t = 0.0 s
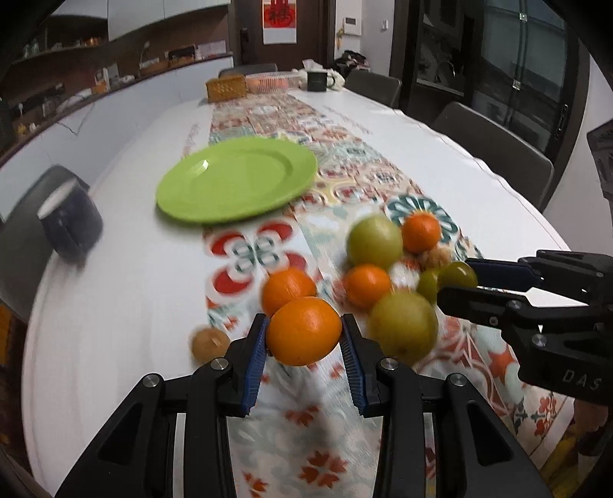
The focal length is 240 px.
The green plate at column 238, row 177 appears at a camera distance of 29.4 centimetres.
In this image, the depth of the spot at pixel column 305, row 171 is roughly 27.9 centimetres.
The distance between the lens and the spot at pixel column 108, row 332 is 15.2 centimetres.
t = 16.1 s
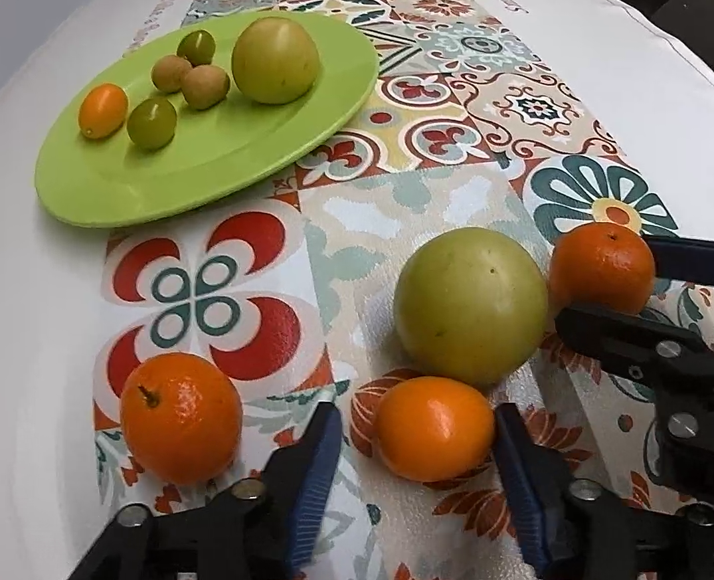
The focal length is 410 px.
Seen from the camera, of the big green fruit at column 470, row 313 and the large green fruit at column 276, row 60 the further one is the large green fruit.
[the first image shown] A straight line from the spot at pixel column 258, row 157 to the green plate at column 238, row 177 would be 6.1 centimetres long.
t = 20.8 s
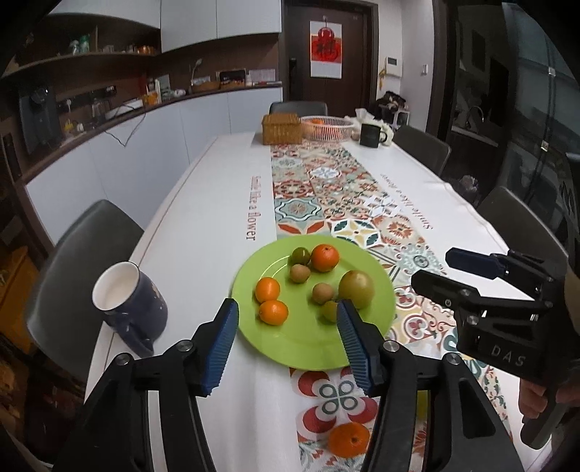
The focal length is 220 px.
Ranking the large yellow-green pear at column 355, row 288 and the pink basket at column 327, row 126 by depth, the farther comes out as the pink basket.
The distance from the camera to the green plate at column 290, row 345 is 23.5 centimetres.
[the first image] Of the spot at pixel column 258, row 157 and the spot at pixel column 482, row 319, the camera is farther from the spot at pixel column 258, row 157.
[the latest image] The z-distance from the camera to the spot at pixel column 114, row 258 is 35.5 centimetres.
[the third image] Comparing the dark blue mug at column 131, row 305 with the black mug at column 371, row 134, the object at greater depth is the black mug.
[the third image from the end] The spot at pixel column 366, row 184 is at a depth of 29.3 centimetres.
